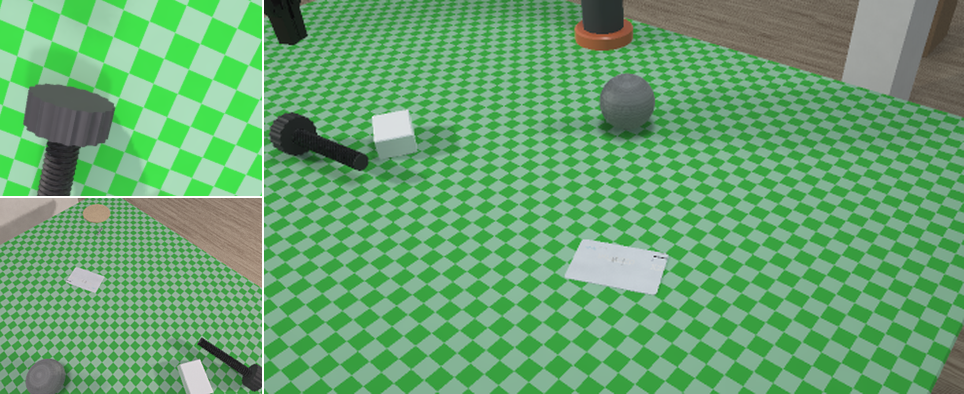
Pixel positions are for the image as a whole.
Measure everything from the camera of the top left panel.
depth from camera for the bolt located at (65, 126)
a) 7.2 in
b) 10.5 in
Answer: a)
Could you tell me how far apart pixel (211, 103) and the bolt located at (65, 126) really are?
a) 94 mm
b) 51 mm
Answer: a)
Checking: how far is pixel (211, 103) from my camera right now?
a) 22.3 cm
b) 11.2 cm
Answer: a)
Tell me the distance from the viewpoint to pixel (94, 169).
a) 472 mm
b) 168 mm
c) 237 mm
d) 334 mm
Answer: c)
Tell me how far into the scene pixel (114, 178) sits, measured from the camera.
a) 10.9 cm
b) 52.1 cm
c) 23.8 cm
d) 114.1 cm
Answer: c)
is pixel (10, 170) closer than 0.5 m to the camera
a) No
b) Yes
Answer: b)
